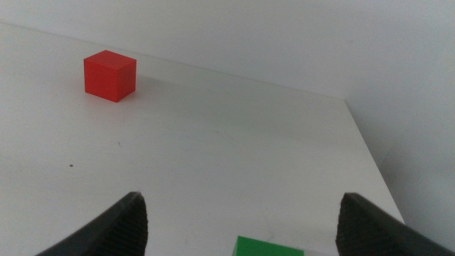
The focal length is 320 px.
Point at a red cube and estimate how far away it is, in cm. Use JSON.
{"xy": [110, 76], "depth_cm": 44.2}
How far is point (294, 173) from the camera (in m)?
0.400
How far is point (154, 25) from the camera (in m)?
0.594
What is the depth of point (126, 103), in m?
0.465
